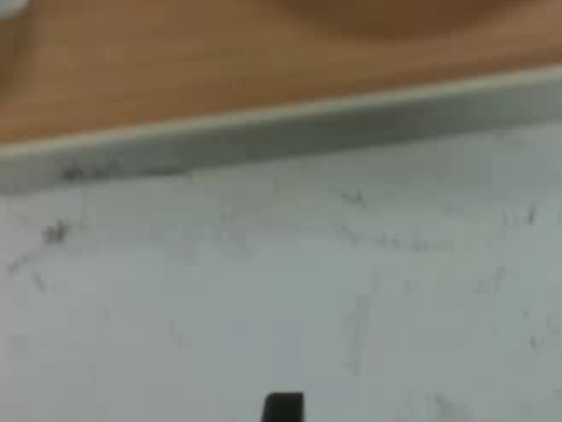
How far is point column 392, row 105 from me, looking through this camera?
353 millimetres or so.
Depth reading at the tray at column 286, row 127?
It's 365 millimetres away.
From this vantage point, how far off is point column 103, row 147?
Roughly 376 millimetres.
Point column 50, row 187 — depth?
384 millimetres or so.
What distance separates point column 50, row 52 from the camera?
The depth is 384 millimetres.
